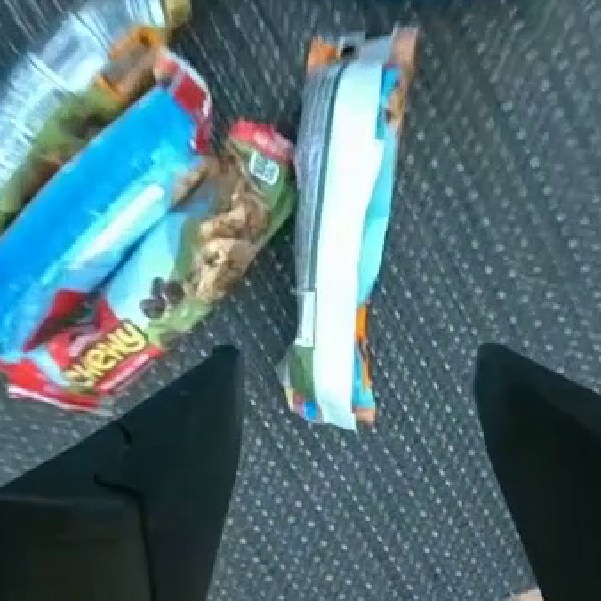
Camera's view: is leftward or rightward the way to push the orange-edged blue bar located at x=336, y=228 so it ends up touching the red-and-blue bar located at x=116, y=253?
Answer:
leftward
Copying the photo's arrangement of the red-and-blue bar located at x=116, y=253 and the orange-edged blue bar located at x=336, y=228 onto a shelf, which side would the red-and-blue bar located at x=116, y=253 occupy, right or left?
Answer:
left
